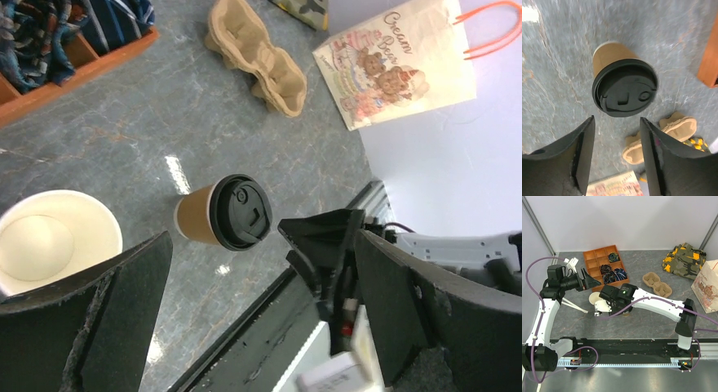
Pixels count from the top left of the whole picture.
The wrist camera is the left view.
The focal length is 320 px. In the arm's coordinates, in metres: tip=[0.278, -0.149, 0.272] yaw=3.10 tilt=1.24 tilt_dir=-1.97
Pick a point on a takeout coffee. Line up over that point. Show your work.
Takeout coffee: pixel (238, 213)
Spot straight below the gripper: (83, 251)
Gap right in the picture ≈ 0.119 m
Gap up in the picture ≈ 0.041 m
Picture right, in the arm's axes = (cos(yaw), sin(yaw)) = (cos(3.10), sin(3.10)) = (-0.999, 0.042)
Picture up, in the arm's axes = (-sin(yaw), cos(yaw)) = (-0.042, -0.999)
Move = gap right × picture right + gap up × picture up = 0.119 × (-0.999, 0.042) + 0.041 × (-0.042, -0.999) = (-0.121, -0.036) m
Target = tip + move = (0.278, -0.149) + (-0.121, -0.036) = (0.157, -0.185) m
Length of the move = √((-0.121)² + (-0.036)²) = 0.126 m
Already lined up (within 0.02 m)? 0.126 ≥ 0.02, so no
